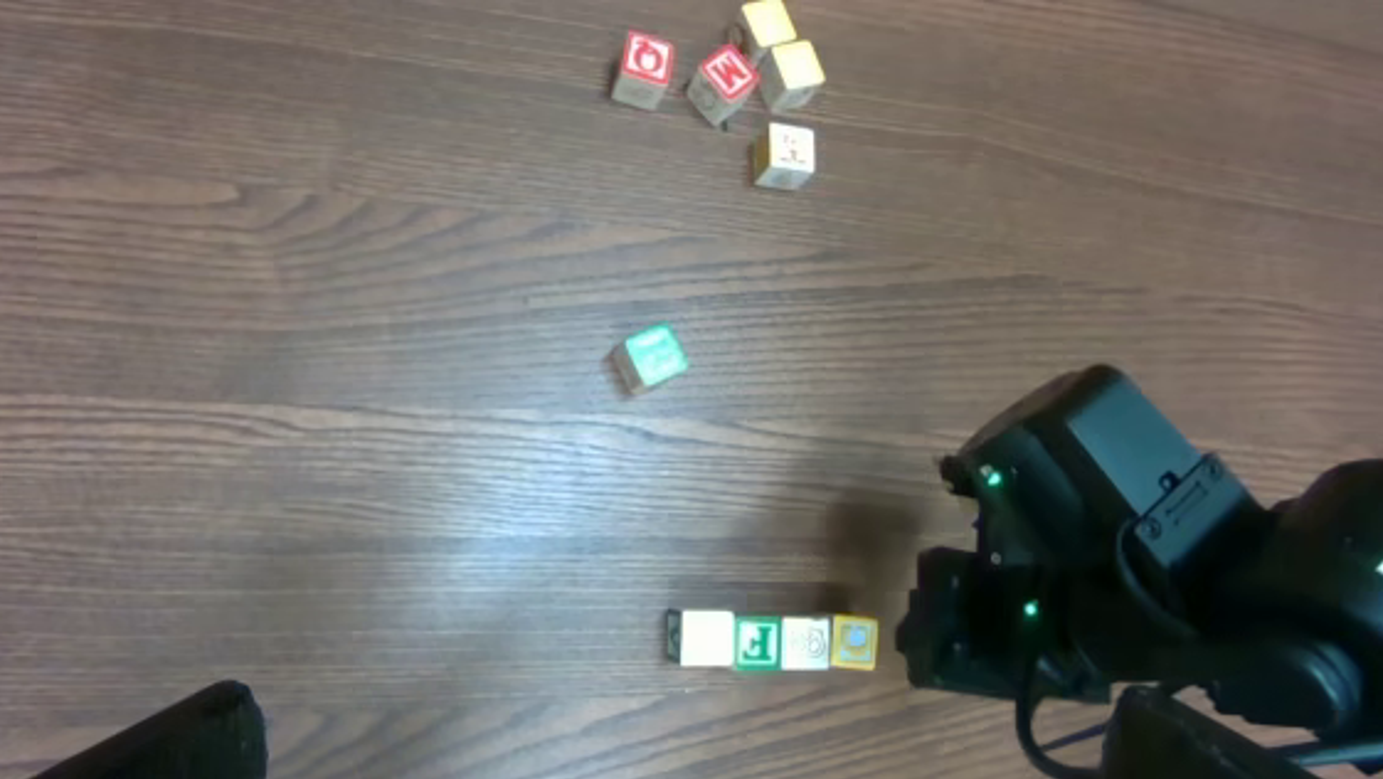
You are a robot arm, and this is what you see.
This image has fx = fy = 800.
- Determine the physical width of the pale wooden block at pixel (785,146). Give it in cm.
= 3.9
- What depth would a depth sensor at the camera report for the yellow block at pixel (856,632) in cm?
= 47.4
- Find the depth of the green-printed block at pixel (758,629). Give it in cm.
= 45.7
